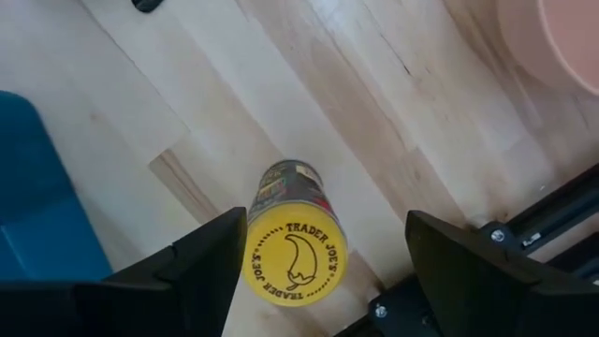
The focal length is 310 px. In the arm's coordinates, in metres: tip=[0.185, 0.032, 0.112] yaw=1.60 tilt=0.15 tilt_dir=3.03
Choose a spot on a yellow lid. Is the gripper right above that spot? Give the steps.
Yellow lid: pixel (295, 255)
Where the gripper would land: (319, 193)
Error right in the picture ≈ -0.012 m
Error up in the picture ≈ -0.024 m
Picture right, in the arm's axes = (cos(yaw), sin(yaw)) = (cos(1.60), sin(1.60)) = (-0.029, 1.000)
Picture up, in the arm's axes = (-sin(yaw), cos(yaw)) = (-1.000, -0.029)
Move = error right · picture right + error up · picture up = -0.012 · (-0.029, 1.000) + (-0.024) · (-1.000, -0.029) = (0.024, -0.011) m
Goal = tip + move = (0.185, 0.032) + (0.024, -0.011) = (0.209, 0.021) m
Distance to move = √(0.024² + (-0.011)²) = 0.026 m
Lined up (within 0.02 m)? 0.026 ≥ 0.02, so no
